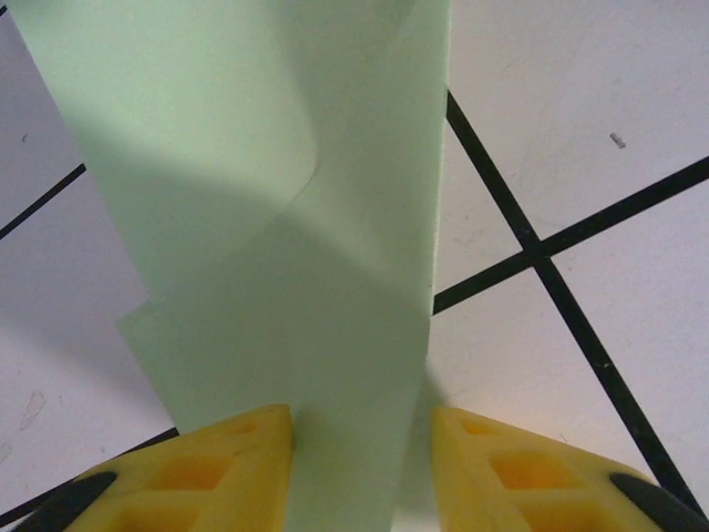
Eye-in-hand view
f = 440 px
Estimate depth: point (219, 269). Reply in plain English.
The depth of point (219, 269) is 122 millimetres.

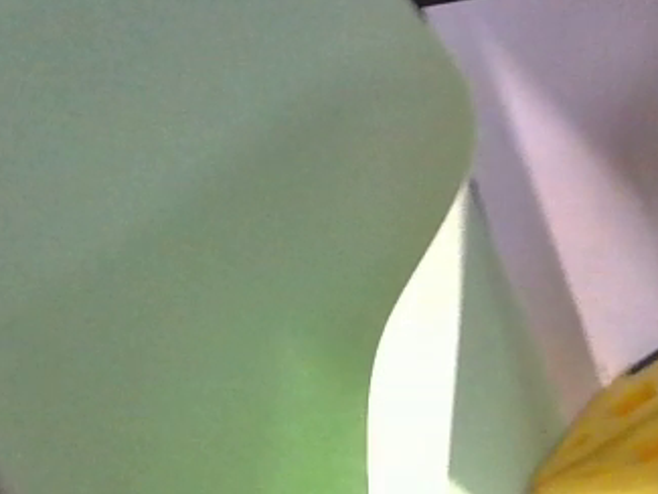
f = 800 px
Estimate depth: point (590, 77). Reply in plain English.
The depth of point (590, 77) is 183 millimetres.

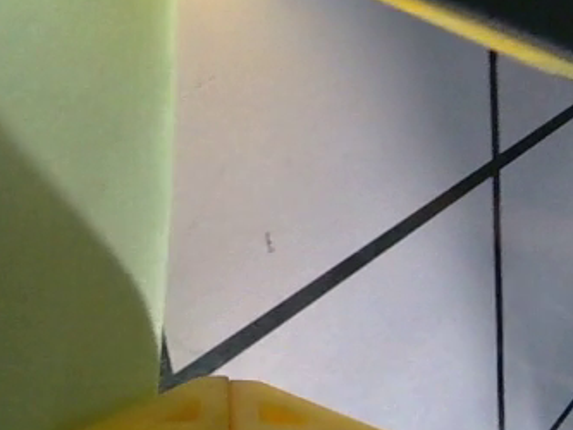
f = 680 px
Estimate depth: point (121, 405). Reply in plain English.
The depth of point (121, 405) is 86 millimetres.

